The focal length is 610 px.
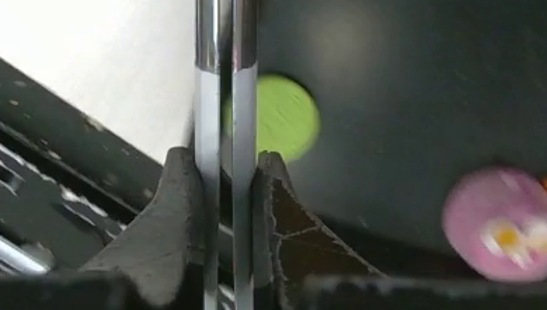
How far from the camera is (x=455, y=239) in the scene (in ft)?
1.08

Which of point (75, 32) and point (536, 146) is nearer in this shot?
point (75, 32)

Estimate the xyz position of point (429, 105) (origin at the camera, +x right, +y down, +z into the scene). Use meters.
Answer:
(0.079, -0.025, 0.310)

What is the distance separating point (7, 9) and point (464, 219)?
0.25 meters

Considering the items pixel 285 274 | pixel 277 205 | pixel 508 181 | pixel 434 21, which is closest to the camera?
pixel 285 274

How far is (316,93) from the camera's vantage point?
307 millimetres

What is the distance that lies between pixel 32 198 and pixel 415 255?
0.21m

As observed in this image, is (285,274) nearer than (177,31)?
Yes

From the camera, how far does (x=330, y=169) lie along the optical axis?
0.32m

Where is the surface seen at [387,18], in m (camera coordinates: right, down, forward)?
(0.055, -0.067, 0.294)

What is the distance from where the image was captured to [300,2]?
29.0 centimetres

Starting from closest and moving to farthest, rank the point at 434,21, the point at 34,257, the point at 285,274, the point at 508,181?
the point at 285,274
the point at 434,21
the point at 508,181
the point at 34,257

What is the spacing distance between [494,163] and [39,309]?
0.32 meters

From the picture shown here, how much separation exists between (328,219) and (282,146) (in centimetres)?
5.1

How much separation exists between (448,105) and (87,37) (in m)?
0.18

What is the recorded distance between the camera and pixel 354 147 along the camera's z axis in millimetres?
318

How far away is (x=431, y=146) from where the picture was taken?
318 mm

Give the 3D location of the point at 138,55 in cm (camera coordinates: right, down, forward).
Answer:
(-6.9, -5.0, 30.0)

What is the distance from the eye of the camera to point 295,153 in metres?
0.31

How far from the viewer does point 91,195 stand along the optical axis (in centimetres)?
33.2

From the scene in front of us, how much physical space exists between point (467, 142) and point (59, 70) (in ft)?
0.70

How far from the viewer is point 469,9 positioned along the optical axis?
11.50 inches
